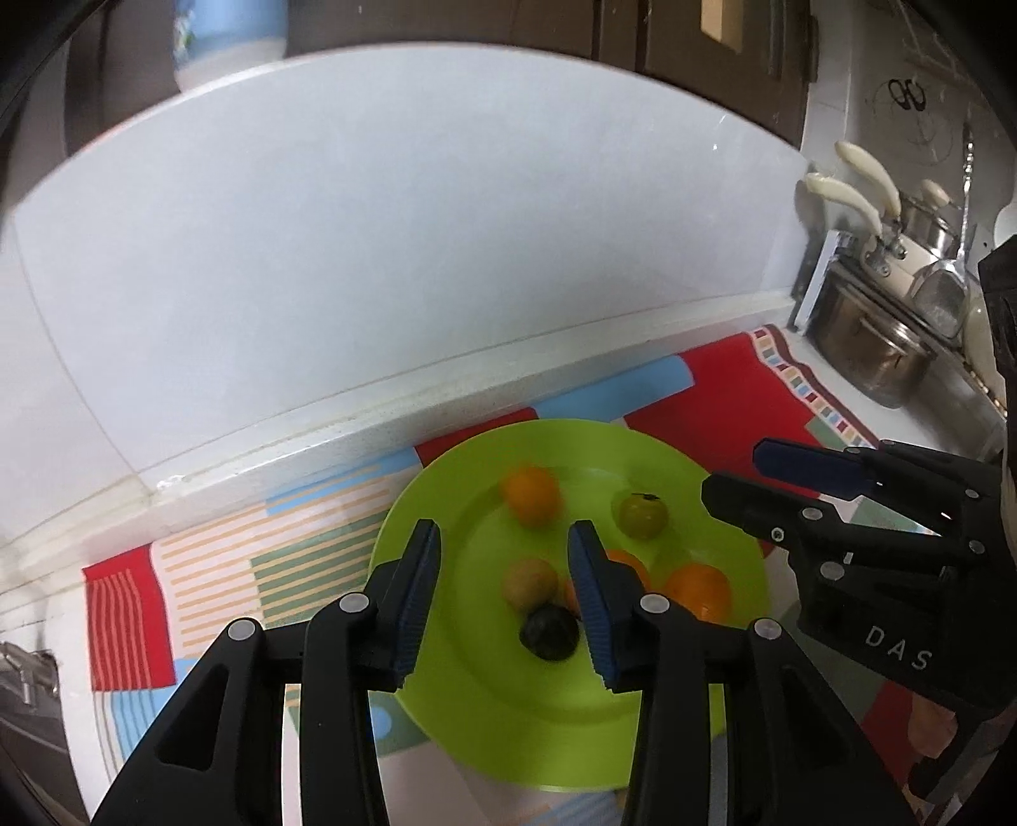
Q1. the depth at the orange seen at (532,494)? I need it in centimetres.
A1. The orange seen at (532,494) sits about 21 centimetres away.

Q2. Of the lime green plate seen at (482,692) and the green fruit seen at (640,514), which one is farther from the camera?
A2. The green fruit is more distant.

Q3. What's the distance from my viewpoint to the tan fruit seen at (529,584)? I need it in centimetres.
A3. 17 centimetres from the camera.

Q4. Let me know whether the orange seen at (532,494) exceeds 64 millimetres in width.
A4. no

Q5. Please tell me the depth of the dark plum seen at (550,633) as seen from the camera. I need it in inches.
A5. Estimated at 6 inches.

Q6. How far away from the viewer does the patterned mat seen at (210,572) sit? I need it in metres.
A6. Looks like 0.18 metres.

